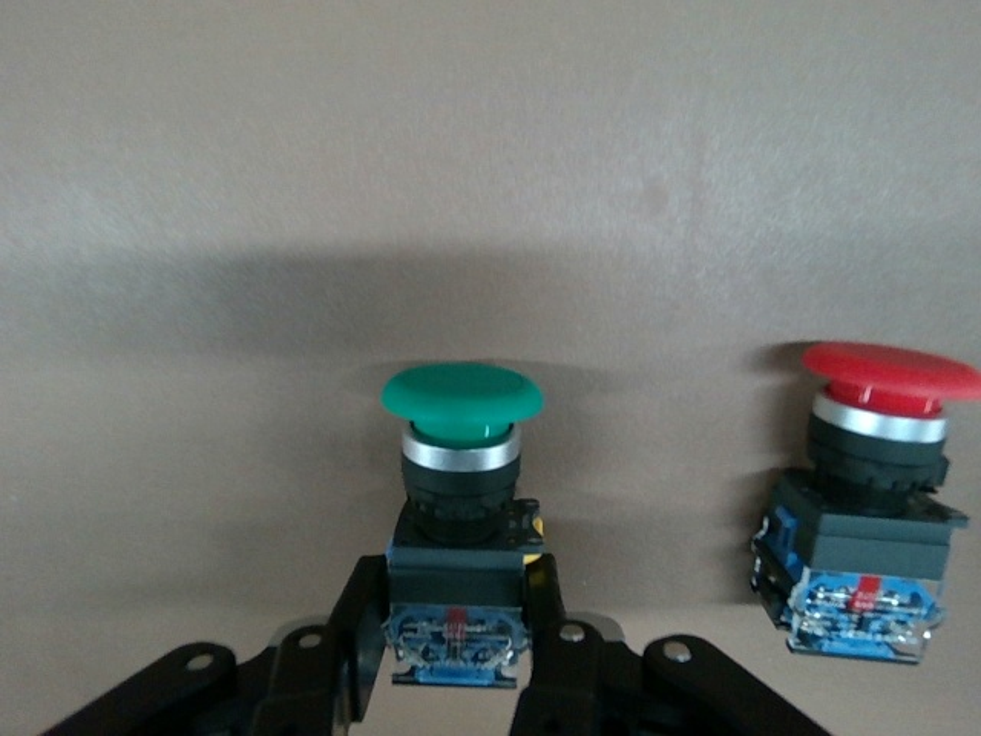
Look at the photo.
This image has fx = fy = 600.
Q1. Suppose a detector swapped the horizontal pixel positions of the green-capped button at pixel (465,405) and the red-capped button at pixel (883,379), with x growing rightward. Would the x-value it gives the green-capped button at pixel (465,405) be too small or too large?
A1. Too large

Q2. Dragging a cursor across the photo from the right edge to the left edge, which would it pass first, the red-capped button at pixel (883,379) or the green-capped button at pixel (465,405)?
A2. The red-capped button

